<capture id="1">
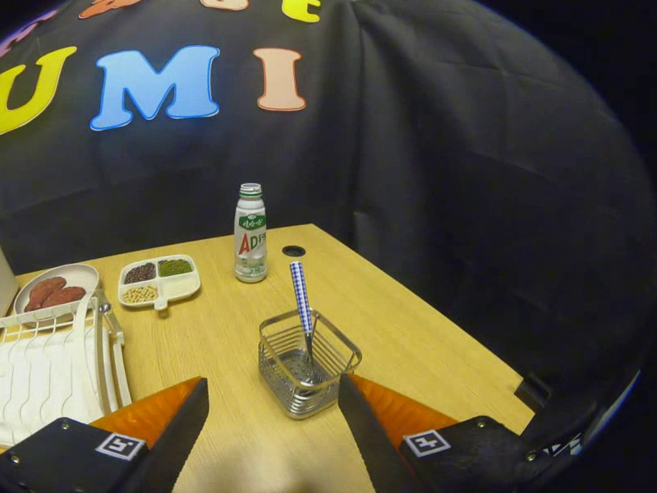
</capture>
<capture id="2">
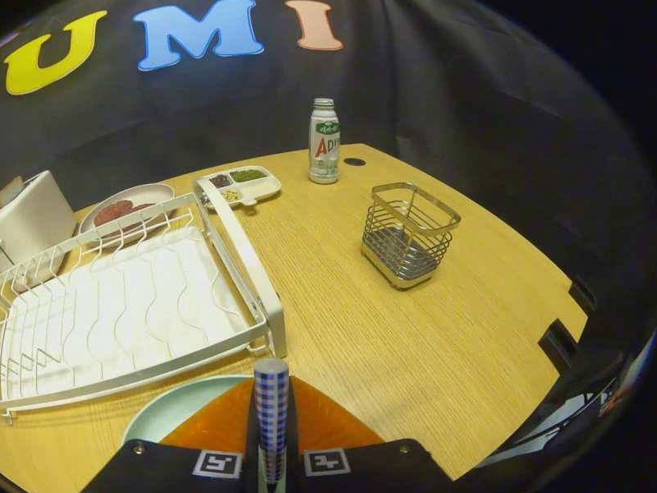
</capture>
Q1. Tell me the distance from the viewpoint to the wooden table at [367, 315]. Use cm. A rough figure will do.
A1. 28 cm

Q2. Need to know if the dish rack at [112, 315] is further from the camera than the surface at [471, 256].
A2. nope

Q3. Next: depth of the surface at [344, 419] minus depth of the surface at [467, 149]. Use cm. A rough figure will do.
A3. -70 cm

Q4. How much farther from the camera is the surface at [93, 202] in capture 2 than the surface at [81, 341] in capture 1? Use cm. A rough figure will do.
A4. 39 cm

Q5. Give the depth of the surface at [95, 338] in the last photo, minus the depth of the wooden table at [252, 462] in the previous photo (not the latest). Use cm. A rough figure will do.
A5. 4 cm

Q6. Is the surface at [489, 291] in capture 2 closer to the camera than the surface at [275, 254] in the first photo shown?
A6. yep

